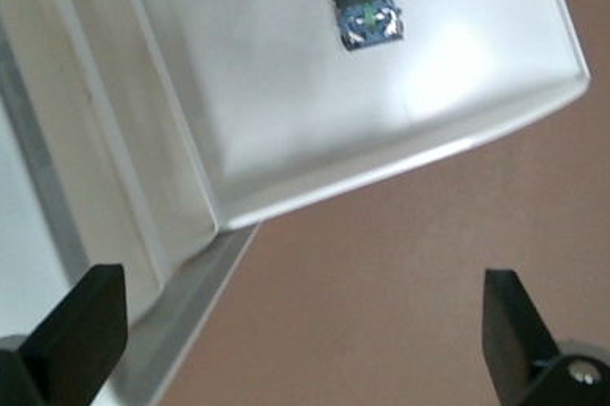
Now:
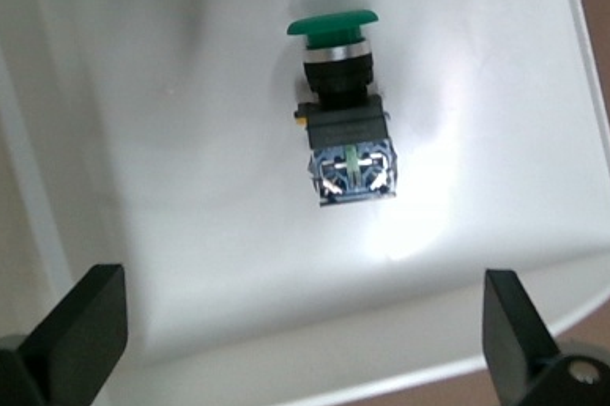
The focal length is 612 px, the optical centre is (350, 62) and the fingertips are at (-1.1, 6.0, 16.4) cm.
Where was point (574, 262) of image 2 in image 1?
[543, 88]
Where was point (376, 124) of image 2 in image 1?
out of view
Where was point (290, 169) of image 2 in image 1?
[323, 34]
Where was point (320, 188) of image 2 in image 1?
[347, 39]
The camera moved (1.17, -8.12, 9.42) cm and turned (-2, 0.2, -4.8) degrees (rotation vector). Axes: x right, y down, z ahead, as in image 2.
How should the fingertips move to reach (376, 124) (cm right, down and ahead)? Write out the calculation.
In image 1: out of view, so can't triangulate
Depth ≈ 25.4 cm
Right of the camera = (x - centre x) · depth / focal length = (376 - 350) · 25.4 / 612 = 1.1 cm
Down from the camera = (y - centre y) · depth / focal length = (124 - 62) · 25.4 / 612 = 2.6 cm
From the fingertips = (right, down, depth) - fingertips = (1.1, 2.6, 25.4) - (-1.1, 6.0, 16.4) = (2.2, -3.4, 9.0) cm
Is that point where the fingertips would close? no
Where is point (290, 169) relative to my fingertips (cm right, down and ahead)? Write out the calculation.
In image 1: (323, 34)
Lens distortion: small
With the camera's turn undone = (323, 34) rotated by (2, -0.2, 4.8) degrees = (324, 10)
Parallax in y = 10 - 169 = -159 px
Pixels from centre = 10 - 62 = -52 px
Depth = (focal length · move down - pixels from centre · move ahead) / parallax = (612 · (-8.12) - (-52) · 9.42) / (-159) = (-4969.44 - (-489.84)) / (-159) = -4479.6 / (-159) = 28.2 cm
Right of the camera = (x - centre x) · depth / focal length = (290 - 350) · 28.2 / 612 = -2.8 cm
Down from the camera = (y - centre y) · depth / focal length = (169 - 62) · 28.2 / 612 = 4.9 cm
From the fingertips = (right, down, depth) - fingertips = (-2.8, 4.9, 28.2) - (-1.1, 6.0, 16.4) = (-1.7, -1.1, 11.8) cm
Is that point where the fingertips would close? no
